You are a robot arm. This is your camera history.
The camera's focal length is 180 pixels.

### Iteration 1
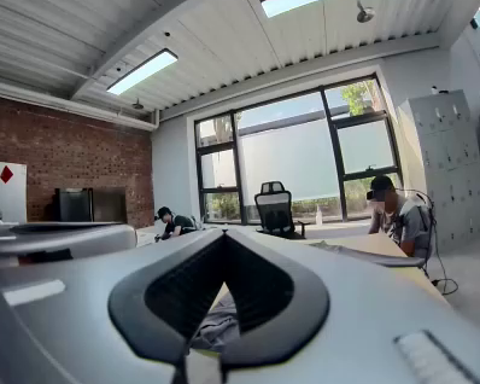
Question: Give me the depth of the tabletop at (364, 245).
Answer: 0.99 metres from the camera.


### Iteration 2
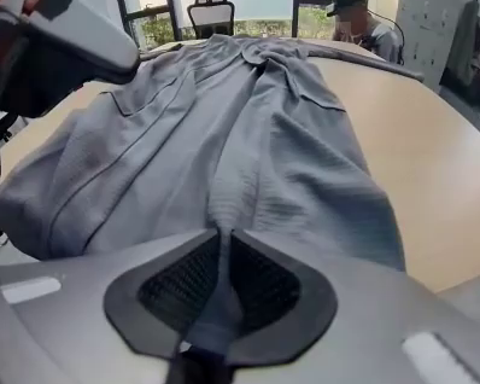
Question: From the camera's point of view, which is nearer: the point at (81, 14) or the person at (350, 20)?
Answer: The point at (81, 14), I think.

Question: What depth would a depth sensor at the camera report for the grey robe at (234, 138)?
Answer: Roughly 0.18 metres from the viewpoint.

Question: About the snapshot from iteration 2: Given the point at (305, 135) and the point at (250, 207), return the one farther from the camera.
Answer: The point at (305, 135) is farther.

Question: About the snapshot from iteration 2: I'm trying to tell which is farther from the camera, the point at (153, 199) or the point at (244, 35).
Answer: The point at (244, 35) is further.

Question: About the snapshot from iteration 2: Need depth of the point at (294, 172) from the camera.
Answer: Estimated at 0.15 metres.

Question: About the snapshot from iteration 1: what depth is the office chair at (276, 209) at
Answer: Roughly 2.46 metres from the viewpoint.

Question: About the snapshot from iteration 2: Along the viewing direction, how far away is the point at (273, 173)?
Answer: I'd say 0.15 metres.

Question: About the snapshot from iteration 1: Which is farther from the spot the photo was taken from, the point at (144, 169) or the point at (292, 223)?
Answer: The point at (144, 169), I'd say.

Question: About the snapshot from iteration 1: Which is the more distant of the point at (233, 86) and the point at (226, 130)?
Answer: The point at (226, 130), it's more distant.

